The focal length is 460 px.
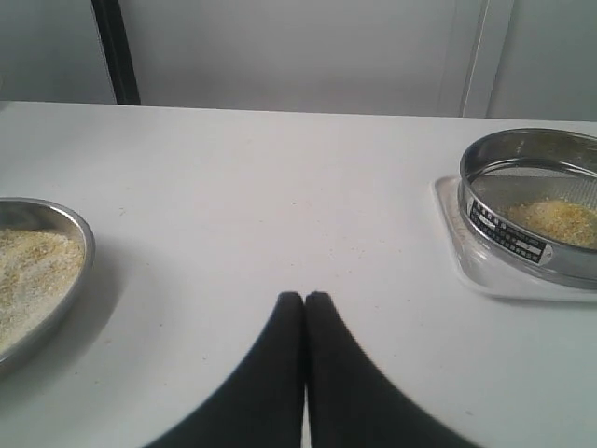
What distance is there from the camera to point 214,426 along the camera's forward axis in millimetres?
64

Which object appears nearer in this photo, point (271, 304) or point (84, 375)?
point (84, 375)

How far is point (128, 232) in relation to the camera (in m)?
0.478

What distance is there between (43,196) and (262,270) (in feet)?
0.961

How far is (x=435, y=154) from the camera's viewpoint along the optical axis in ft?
2.026

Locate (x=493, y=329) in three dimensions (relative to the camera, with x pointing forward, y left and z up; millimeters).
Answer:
(371, -157, -102)

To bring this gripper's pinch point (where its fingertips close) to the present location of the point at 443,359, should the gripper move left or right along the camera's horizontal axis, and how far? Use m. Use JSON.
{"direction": "right", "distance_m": 0.108}

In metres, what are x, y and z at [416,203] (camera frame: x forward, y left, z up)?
(0.519, -0.135, 0.000)

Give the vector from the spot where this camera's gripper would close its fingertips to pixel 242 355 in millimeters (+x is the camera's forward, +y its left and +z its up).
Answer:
(230, 44, -83)

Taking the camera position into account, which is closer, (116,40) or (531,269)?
(531,269)

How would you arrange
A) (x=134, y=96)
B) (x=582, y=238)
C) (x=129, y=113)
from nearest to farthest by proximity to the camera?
(x=582, y=238) → (x=129, y=113) → (x=134, y=96)

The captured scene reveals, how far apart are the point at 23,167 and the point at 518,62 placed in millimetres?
834

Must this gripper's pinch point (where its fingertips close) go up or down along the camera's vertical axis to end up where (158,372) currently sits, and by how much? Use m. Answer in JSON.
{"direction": "down", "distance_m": 0.092}

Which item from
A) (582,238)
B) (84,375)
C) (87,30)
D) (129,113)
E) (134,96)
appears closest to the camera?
(84,375)

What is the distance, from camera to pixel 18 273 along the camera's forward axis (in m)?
0.416

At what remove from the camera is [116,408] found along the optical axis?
0.315m

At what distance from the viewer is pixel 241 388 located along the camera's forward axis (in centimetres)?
7.4

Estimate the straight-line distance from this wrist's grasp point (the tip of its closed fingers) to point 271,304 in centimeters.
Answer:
27.9

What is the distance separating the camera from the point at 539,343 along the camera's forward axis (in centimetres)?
35.9

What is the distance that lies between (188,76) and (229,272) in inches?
24.20

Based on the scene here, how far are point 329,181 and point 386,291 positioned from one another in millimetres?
191

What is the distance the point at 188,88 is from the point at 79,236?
58.7 cm

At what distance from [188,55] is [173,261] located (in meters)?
0.587

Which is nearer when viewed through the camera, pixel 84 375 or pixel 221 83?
pixel 84 375

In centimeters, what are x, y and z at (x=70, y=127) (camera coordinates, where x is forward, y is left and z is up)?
(69.9, 34.2, 11.4)

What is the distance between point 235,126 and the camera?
70.4 centimetres

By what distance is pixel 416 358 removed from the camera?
347mm
